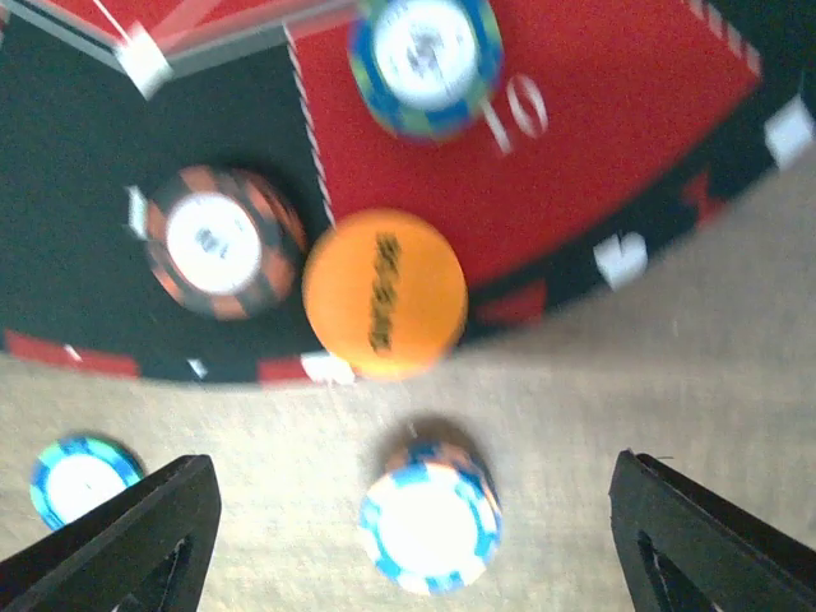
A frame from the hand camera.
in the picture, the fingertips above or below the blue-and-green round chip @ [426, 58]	below
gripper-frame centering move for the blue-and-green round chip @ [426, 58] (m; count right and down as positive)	0.003, -0.076
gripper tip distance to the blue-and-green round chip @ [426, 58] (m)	0.107
